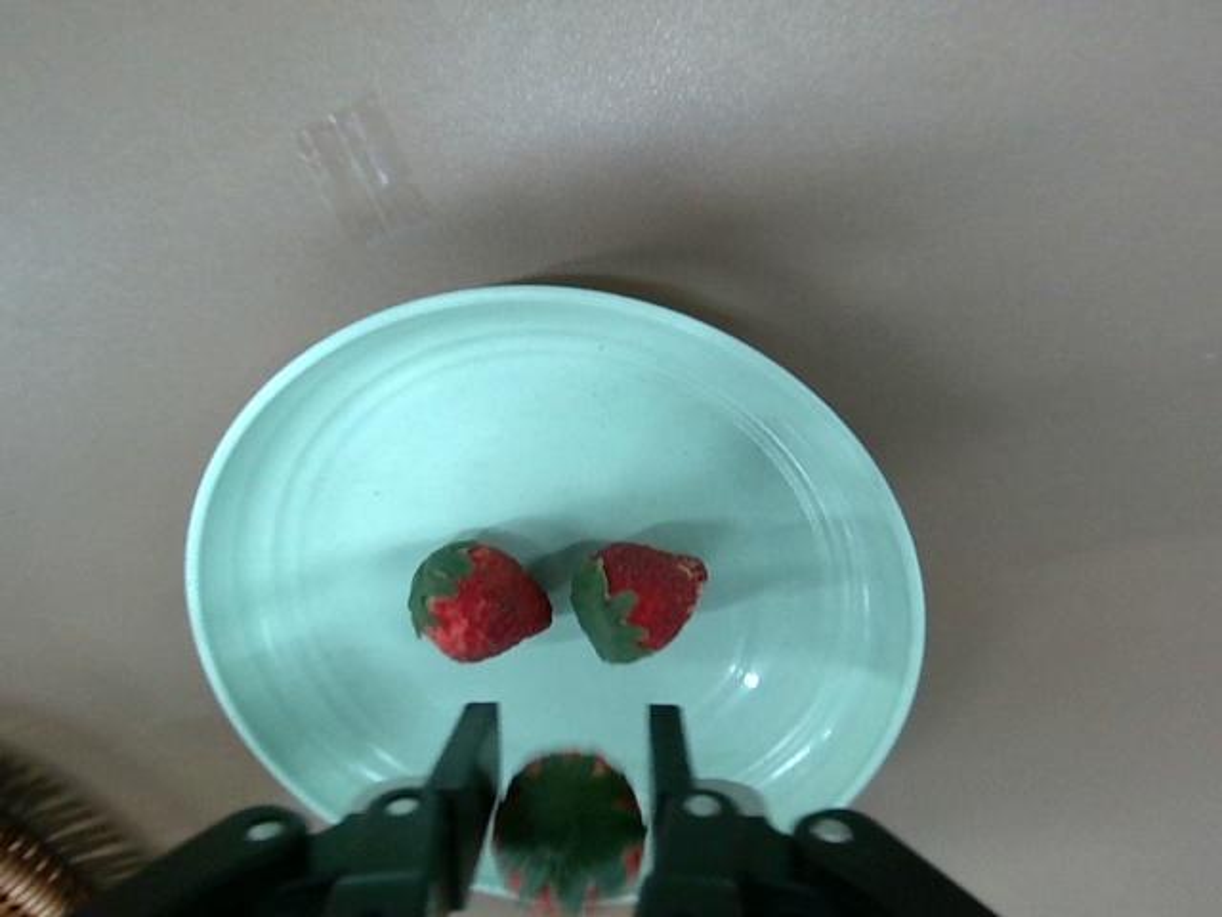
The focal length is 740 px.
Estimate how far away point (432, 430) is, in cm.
19.5
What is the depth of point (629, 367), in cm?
18.3
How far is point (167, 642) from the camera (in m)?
0.240
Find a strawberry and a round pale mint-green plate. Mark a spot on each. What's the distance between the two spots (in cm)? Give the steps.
Strawberry: at (472, 602), depth ≈ 18.9 cm
Round pale mint-green plate: at (545, 421), depth ≈ 19.3 cm
Gap in the image plane ≈ 5.0 cm
Depth gap = 19.3 - 18.9 = 0.4 cm
Straight-line distance = sqrt(gap in the image plane^2 + depth gap^2) = sqrt(5.0^2 + 0.4^2) = 5.0 cm
